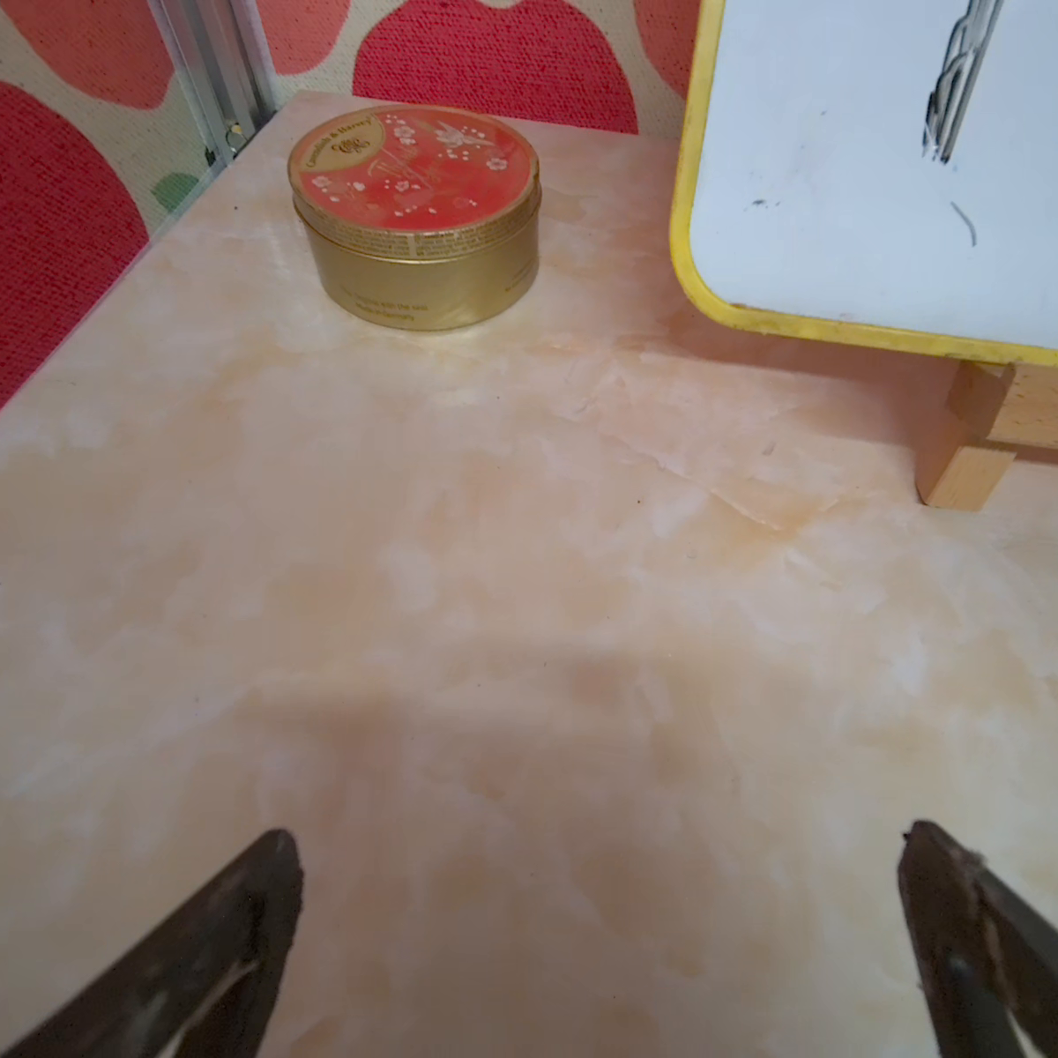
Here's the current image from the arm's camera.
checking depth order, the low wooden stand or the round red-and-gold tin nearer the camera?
The low wooden stand

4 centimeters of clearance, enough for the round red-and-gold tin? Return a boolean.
False

